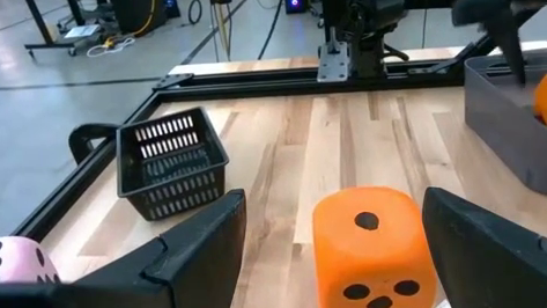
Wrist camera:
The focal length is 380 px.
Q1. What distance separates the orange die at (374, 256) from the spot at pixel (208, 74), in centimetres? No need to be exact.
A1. 56

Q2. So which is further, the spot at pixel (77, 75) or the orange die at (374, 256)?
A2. spot at pixel (77, 75)

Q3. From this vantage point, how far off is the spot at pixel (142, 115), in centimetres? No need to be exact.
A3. 61

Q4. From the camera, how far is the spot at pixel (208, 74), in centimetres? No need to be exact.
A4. 72

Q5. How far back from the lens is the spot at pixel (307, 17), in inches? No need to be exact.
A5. 157

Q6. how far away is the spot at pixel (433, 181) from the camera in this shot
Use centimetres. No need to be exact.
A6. 40

